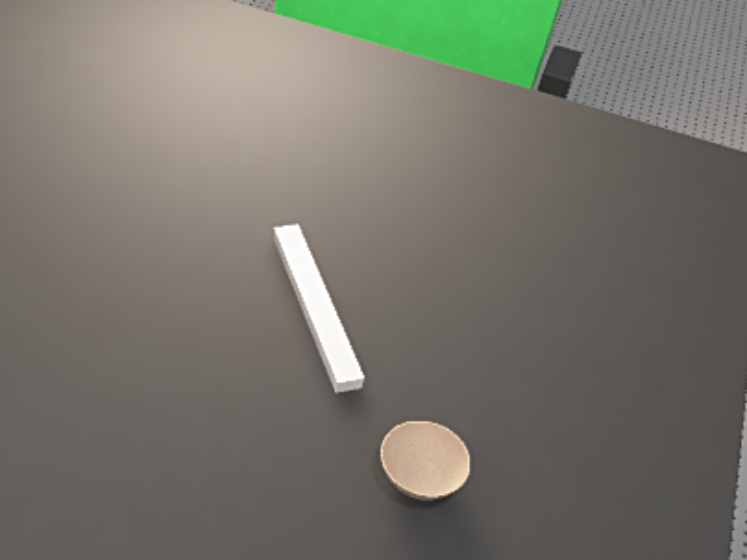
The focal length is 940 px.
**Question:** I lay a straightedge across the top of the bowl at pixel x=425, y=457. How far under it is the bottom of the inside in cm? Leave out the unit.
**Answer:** 3.5

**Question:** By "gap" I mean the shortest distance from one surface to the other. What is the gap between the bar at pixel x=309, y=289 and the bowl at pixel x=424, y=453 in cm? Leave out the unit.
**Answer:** 8.4

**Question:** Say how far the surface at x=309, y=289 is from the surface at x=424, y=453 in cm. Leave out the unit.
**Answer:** 24.2

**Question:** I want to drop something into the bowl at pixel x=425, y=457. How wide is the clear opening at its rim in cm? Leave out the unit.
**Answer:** 8.5

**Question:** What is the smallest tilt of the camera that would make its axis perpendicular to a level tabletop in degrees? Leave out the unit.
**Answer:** 46

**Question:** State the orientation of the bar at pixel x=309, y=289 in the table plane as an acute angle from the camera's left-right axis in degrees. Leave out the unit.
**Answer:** 70

